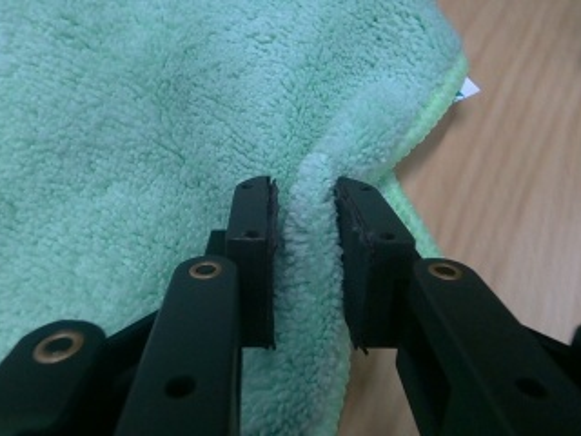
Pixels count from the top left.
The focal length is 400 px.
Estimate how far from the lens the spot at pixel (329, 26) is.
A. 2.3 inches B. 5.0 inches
B.
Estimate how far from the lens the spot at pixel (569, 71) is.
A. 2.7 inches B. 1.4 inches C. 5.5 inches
C.
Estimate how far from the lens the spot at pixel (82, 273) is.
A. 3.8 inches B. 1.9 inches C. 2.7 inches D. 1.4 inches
A.
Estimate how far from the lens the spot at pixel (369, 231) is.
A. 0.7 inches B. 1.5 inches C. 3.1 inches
C.
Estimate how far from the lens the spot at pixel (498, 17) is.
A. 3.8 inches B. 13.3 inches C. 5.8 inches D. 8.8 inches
C.
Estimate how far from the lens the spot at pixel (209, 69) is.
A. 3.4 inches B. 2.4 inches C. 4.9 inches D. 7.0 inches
C.
